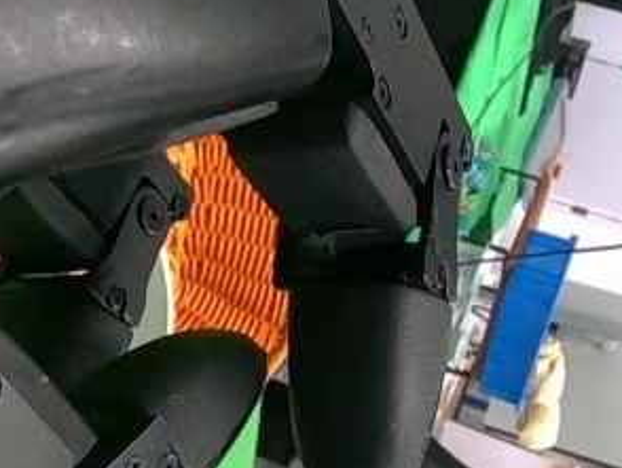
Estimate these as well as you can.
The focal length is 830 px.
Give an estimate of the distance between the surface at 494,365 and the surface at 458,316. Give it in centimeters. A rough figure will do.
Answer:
About 10 cm, straight-line.
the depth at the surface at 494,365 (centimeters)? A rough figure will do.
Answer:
I'd say 120 cm.
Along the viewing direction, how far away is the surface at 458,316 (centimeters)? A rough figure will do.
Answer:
Close to 117 cm.
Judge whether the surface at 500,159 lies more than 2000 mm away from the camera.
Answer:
No
